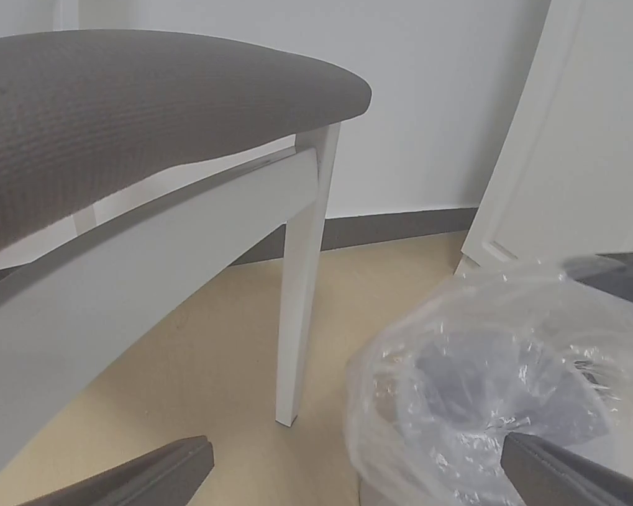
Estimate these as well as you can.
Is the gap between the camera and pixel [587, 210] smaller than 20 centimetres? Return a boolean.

False

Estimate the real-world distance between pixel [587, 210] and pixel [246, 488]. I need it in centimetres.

71.4 centimetres.

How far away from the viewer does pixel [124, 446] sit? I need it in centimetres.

36.3 centimetres.

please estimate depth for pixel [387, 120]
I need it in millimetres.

712 millimetres.

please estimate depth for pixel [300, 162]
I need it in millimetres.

204 millimetres.

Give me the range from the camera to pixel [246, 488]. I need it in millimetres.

343 millimetres.

